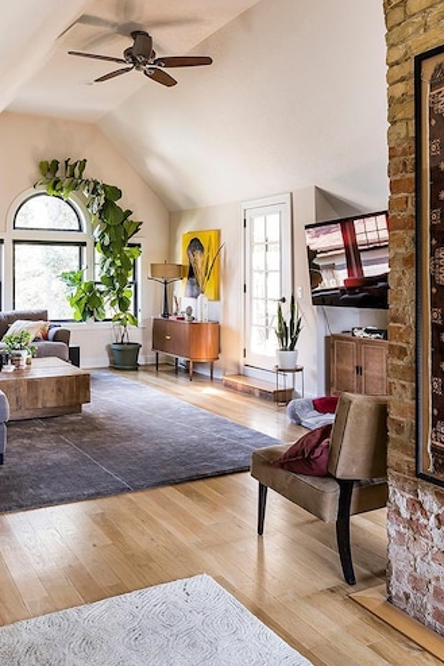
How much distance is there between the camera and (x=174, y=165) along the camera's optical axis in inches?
322

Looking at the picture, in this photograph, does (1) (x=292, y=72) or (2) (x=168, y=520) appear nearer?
(2) (x=168, y=520)

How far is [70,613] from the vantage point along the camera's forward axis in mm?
2561

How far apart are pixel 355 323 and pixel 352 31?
2875 mm

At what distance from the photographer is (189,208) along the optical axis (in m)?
8.96

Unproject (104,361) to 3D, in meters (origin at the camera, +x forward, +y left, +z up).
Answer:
(9.02, 1.75, -0.40)

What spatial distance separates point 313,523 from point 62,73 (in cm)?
520

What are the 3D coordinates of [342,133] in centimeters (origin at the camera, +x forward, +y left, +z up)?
(552, -107, 182)

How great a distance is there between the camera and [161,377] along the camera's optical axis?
833 centimetres

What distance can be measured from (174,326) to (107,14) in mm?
4460

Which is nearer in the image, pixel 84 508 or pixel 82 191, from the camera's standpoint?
pixel 84 508

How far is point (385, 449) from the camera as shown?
2822 millimetres

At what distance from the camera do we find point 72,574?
2899 mm

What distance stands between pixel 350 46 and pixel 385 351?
261 centimetres

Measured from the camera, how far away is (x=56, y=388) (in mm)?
5661

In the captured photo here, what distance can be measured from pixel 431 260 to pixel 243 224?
555 centimetres

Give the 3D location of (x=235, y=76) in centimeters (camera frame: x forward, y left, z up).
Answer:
(583, -13, 251)

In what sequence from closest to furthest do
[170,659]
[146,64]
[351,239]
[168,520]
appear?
1. [170,659]
2. [168,520]
3. [146,64]
4. [351,239]

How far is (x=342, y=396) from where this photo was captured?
2874 millimetres

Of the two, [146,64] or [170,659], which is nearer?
[170,659]

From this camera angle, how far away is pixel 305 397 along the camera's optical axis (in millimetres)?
6893

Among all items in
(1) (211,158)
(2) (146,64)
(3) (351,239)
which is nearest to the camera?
(2) (146,64)

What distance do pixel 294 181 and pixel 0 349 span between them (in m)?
3.72
